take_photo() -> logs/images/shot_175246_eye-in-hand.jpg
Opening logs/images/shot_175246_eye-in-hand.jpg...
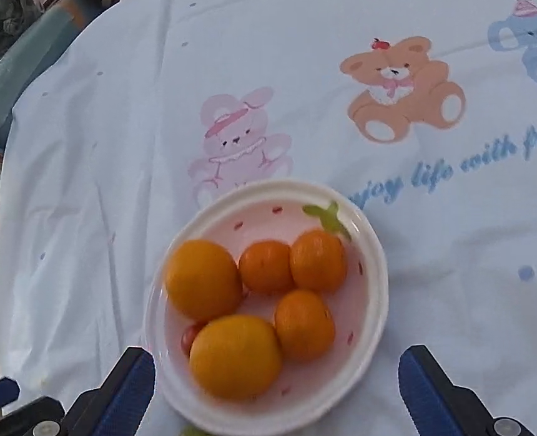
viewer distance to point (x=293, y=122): 0.361 metres.
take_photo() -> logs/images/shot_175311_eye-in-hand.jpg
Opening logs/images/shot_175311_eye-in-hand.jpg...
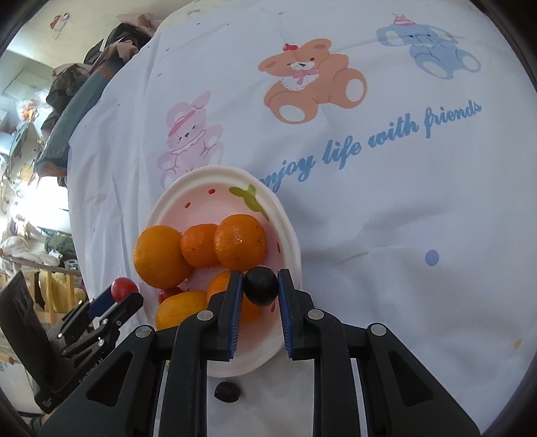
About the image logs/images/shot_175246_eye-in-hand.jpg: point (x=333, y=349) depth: 0.244 metres.
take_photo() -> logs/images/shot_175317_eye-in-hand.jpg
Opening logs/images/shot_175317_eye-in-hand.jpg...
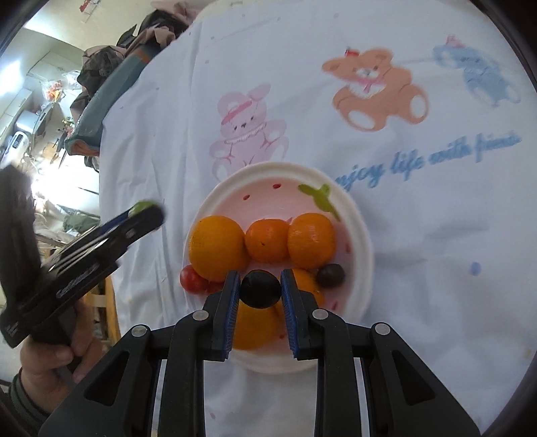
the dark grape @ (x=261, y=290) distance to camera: 0.113 metres.
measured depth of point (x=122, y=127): 0.361 metres.
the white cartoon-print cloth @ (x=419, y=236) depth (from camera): 0.123 metres.
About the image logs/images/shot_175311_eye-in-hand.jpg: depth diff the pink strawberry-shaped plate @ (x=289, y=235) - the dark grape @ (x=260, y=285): 0.028 metres.
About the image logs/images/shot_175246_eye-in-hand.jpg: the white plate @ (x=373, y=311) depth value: 0.229 metres.
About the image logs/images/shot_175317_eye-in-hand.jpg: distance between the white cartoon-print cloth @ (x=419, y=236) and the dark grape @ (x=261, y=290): 0.125 metres.
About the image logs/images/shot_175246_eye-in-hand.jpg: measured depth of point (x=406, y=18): 0.361 metres.
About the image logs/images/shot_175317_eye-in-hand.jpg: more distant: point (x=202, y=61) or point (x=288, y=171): Point (x=202, y=61).
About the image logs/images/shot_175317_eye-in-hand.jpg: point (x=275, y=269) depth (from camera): 0.184 metres.
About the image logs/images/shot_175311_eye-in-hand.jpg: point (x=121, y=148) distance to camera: 0.326 metres.
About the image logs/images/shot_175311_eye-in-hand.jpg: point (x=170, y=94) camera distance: 0.285 metres.
